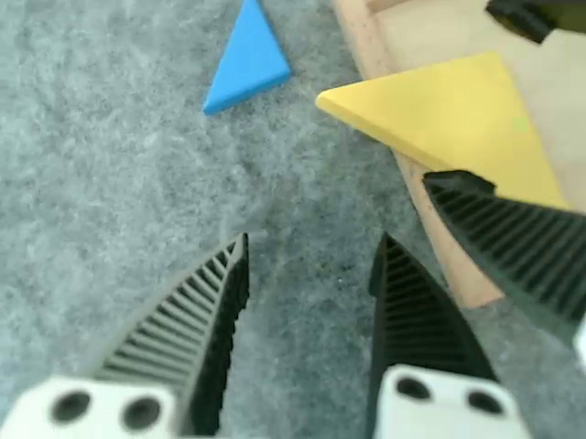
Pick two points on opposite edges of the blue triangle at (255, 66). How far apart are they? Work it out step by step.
True size ≈ 2.6 cm
Opposite edges: (224, 54), (287, 79)
Size in the image = √((287 − 224)² + (79 − 54)²) = 68 px
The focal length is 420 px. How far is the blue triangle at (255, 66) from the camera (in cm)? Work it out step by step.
Distance = focal length × true size / size in the image = 420 × 2.6 / 68 = 16.1 cm
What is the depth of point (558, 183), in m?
0.148
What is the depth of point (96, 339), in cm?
14.7
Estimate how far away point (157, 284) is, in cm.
14.9
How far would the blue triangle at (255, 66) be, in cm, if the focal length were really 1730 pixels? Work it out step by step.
Distance = focal length × true size / size in the image = 1730 × 2.6 / 68 = 66.1 cm
